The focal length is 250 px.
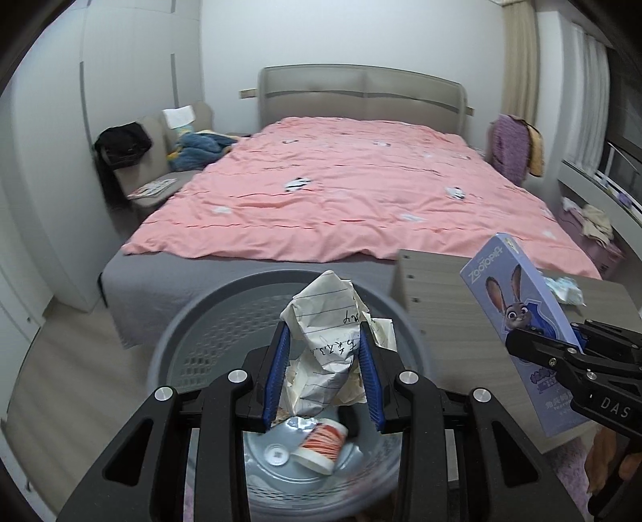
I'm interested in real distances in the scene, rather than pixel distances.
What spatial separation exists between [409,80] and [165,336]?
2405mm

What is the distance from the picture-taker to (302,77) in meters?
1.652

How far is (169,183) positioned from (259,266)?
39.20 inches

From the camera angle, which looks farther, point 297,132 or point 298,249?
point 297,132

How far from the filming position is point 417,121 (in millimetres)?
1767

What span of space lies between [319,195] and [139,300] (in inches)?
23.78

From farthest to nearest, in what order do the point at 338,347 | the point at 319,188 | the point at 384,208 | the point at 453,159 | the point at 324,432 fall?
the point at 453,159, the point at 319,188, the point at 384,208, the point at 324,432, the point at 338,347

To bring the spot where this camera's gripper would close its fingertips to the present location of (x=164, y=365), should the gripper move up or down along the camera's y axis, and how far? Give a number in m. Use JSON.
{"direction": "down", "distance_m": 0.051}

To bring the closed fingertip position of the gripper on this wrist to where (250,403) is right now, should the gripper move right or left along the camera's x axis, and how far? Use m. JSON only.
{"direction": "left", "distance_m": 0.023}

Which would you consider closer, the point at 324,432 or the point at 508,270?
the point at 508,270

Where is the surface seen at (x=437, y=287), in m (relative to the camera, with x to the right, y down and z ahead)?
(0.155, 0.017, 0.306)

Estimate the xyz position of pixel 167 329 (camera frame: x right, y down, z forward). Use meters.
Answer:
(-0.158, 0.056, 0.212)

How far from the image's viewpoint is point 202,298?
0.809 ft

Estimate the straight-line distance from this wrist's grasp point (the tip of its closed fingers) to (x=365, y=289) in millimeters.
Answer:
147

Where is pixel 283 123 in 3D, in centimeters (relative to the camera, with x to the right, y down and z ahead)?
(-31.5, -123.7, 173.0)

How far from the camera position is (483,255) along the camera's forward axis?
0.138 m

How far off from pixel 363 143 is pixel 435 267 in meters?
1.181

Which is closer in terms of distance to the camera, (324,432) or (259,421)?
(259,421)

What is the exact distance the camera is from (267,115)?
6.163ft

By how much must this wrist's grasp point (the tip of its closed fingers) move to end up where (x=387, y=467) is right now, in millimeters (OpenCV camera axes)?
(47, 105, 3)

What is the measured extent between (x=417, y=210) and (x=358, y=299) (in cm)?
65.4

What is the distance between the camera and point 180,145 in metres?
1.218

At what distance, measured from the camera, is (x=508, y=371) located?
205 mm

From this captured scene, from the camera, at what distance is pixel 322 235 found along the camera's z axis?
0.560m

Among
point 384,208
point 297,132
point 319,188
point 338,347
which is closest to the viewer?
point 338,347

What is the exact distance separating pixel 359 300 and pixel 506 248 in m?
0.103

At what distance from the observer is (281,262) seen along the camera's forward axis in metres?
0.547
